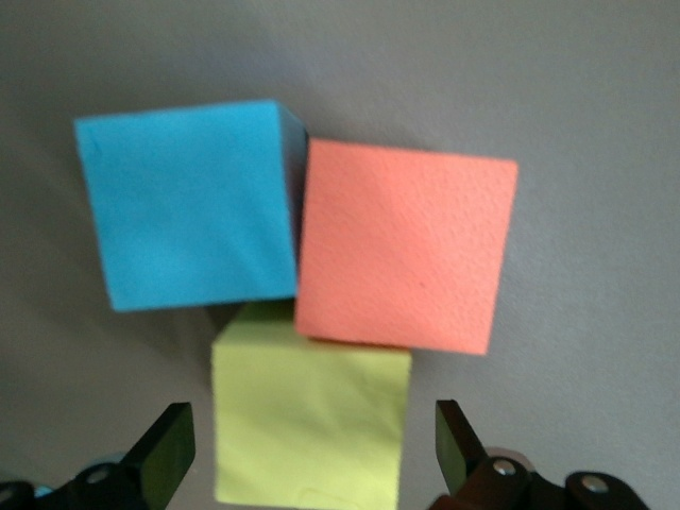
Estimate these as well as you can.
Q: If an object at the centre and the light-blue cube near (187, 202) were listed from left to right, would the light-blue cube near (187, 202) be listed after or before the centre object?
A: Before
Q: After a quarter turn clockwise of the image, which of the yellow cube near (311, 420) or the light-blue cube near (187, 202) lies closer to the left edge?
A: The yellow cube
Q: A graduated filter darkens the photo progressively toward its bottom edge. Which of the orange cube near (404, 250) or the yellow cube near (311, 420) gets darkened more?
A: The yellow cube
